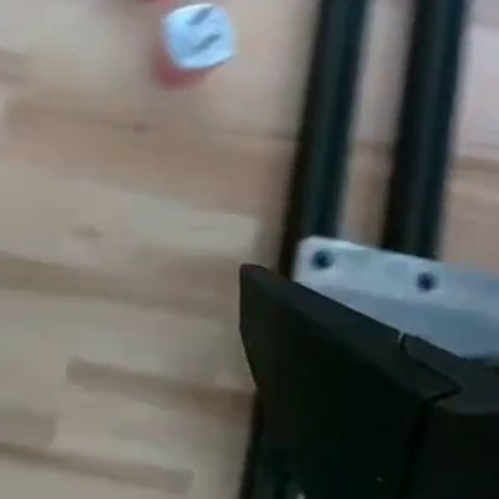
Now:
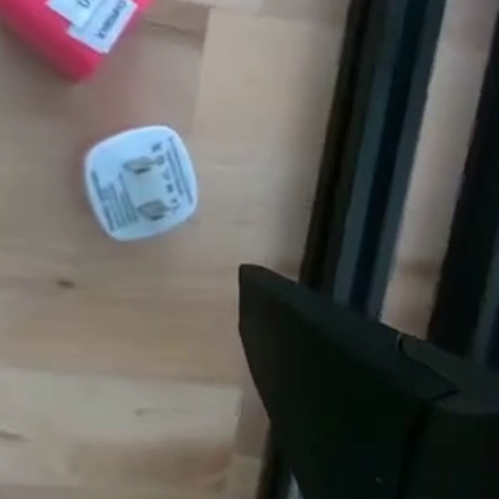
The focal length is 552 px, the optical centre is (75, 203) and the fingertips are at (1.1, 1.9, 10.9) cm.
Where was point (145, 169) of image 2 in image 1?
[202, 22]
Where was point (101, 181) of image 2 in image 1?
[175, 29]
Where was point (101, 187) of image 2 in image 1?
[174, 33]
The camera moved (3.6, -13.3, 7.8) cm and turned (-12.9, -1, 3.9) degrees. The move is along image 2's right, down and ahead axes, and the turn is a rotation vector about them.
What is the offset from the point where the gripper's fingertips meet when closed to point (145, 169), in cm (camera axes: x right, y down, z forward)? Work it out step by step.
Match in image 1: (202, 22)
Lens distortion: small
With the camera's turn undone = (202, 22) rotated by (12.9, 1, -3.9) degrees = (208, -141)
Disparity in y = -141 - 169 = -310 px
Pixels from centre = -141 - 203 = -344 px
Depth = (focal length * move down - pixels from centre * move ahead) / disparity = (552 * (-13.3) - (-344) * 7.8) / (-310) = (-7341.6 - (-2683.2)) / (-310) = -4658.4 / (-310) = 15.0 cm
Right of the camera = (x - centre x) * depth / focal length = (145 - 75) * 15.0 / 552 = 1.9 cm
Down from the camera = (y - centre y) * depth / focal length = (169 - 203) * 15.0 / 552 = -0.9 cm
Offset = (right, down, depth) - fingertips = (1.9, -0.9, 15.0) - (1.1, 1.9, 10.9) = (0.8, -2.8, 4.1) cm
Is that point where the fingertips would close? no
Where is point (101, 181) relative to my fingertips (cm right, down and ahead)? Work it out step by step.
Match in image 1: (175, 29)
Lens distortion: small
With the camera's turn undone = (175, 29) rotated by (12.9, 1, -3.9) degrees = (178, -129)
Disparity in y = -129 - 181 = -310 px
Pixels from centre = -129 - 203 = -332 px
Depth = (focal length * move down - pixels from centre * move ahead) / disparity = (552 * (-13.3) - (-332) * 7.8) / (-310) = (-7341.6 - (-2589.6)) / (-310) = -4752 / (-310) = 15.3 cm
Right of the camera = (x - centre x) * depth / focal length = (101 - 75) * 15.3 / 552 = 0.7 cm
Down from the camera = (y - centre y) * depth / focal length = (181 - 203) * 15.3 / 552 = -0.6 cm
Offset = (right, down, depth) - fingertips = (0.7, -0.6, 15.3) - (1.1, 1.9, 10.9) = (-0.4, -2.5, 4.4) cm
Is that point where the fingertips would close? no
